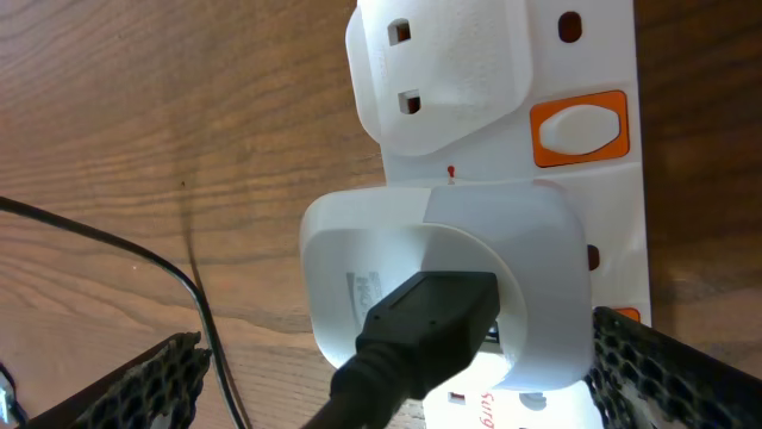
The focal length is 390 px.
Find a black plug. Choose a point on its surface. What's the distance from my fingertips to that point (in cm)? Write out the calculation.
Where the fingertips would meet: at (376, 354), depth ≈ 9.5 cm
Black plug: at (430, 322), depth ≈ 5.4 cm
Ahead = object depth - fingertip depth = 5.4 - 9.5 = -4.1 cm
Right of the fingertips ≈ 0.8 cm
Down from the fingertips ≈ -1.9 cm
Straight-line distance = √(ahead² + right² + down²) = √((-4.1)² + 0.8² + (-1.9)²) = 4.6 cm
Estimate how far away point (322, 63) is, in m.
0.15
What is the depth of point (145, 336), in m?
0.26
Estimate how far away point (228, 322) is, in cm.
21.4
